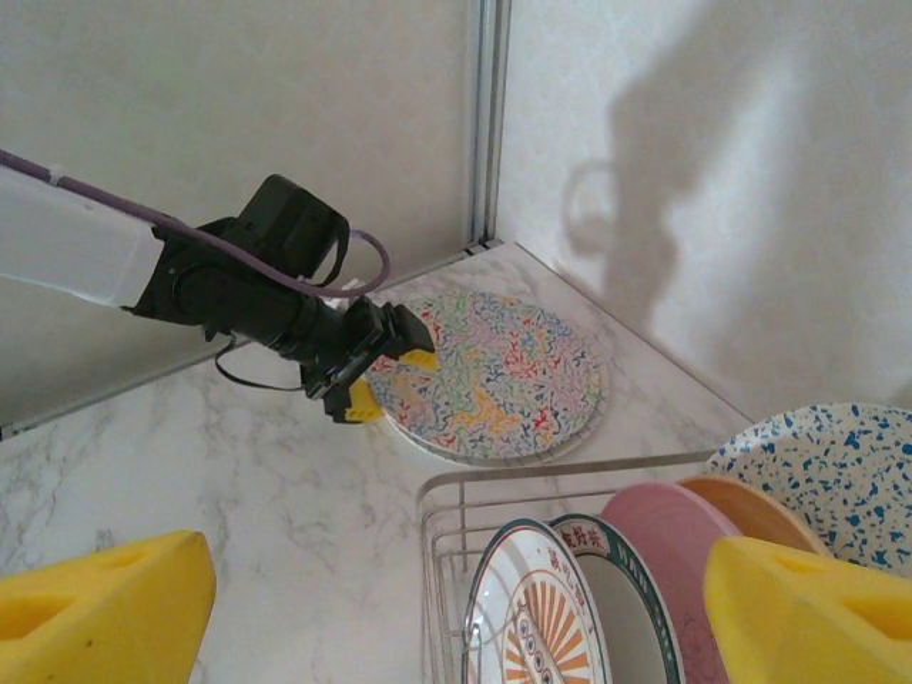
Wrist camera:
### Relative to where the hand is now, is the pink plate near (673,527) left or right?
right

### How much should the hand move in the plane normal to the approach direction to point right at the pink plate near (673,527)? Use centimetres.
right 12.2, down 15.6

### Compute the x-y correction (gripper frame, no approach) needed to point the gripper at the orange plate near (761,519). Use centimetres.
right 16.4, down 14.0

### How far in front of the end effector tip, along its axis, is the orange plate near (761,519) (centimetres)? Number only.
16.9

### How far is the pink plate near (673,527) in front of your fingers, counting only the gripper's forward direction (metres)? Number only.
0.179

